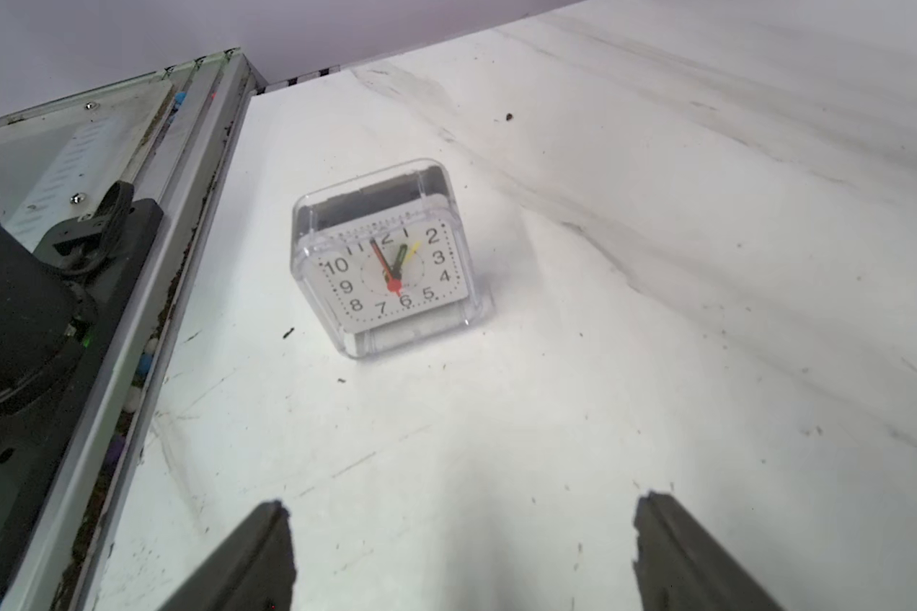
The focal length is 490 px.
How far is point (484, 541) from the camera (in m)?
0.14
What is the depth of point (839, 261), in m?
0.18
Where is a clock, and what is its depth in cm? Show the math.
Pixel: (378, 243)
Endpoints: (356, 178), (405, 344)
Size in the image = sqrt((405 - 356)^2 + (344 - 178)^2) = 173 px
Actual size ≈ 6.4 cm
Depth = focal length * actual size / size in the image = 490 * 6.4 / 173 = 18.1 cm
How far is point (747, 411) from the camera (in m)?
0.15
